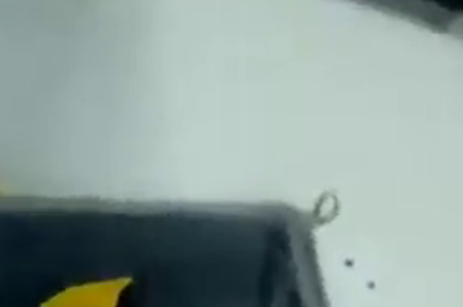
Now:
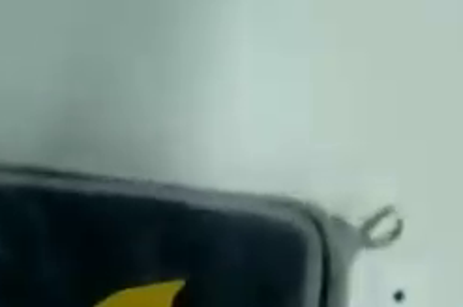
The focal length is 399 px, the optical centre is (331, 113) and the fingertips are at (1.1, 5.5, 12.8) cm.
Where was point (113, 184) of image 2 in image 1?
[118, 204]
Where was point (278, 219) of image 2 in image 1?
[259, 215]
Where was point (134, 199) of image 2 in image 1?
[140, 214]
